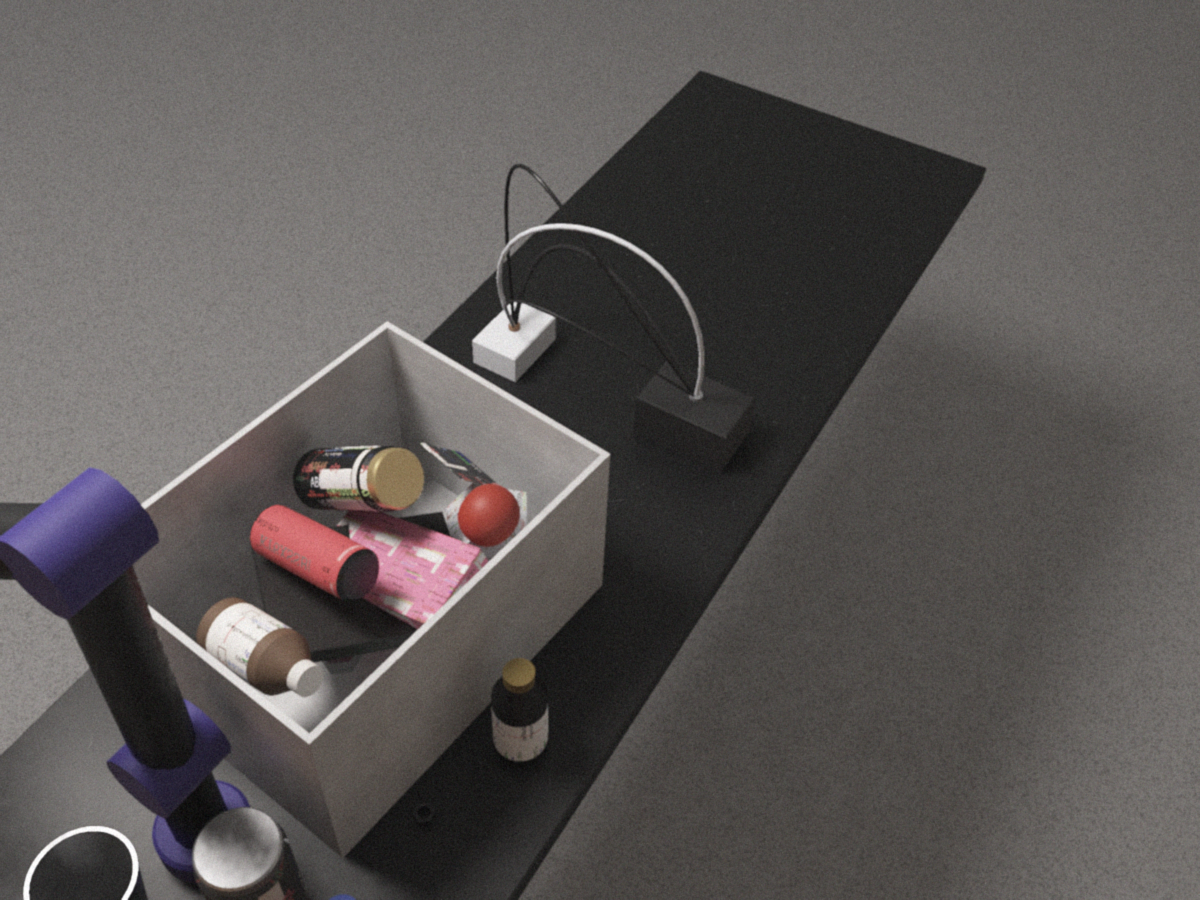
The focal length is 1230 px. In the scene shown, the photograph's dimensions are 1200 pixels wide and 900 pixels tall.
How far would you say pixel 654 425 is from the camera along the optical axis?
4.890 ft

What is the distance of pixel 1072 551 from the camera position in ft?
8.292

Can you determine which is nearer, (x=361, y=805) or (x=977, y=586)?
(x=361, y=805)

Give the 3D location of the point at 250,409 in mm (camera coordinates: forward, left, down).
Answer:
(2711, 771, -89)

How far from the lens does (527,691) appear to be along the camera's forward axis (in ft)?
3.730

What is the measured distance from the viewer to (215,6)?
384.8 cm

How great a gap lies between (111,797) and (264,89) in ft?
9.137

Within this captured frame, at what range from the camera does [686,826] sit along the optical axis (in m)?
2.101

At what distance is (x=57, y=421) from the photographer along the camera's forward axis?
105.02 inches

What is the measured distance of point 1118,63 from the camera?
381.1 cm

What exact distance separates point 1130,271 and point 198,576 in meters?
2.647

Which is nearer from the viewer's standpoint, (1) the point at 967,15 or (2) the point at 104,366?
(2) the point at 104,366

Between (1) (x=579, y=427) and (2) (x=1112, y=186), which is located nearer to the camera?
(1) (x=579, y=427)

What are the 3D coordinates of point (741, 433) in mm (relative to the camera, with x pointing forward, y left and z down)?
(1490, -172, -20)

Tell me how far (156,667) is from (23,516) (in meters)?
0.168

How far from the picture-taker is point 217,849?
1.001m

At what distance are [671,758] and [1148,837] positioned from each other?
0.830 m
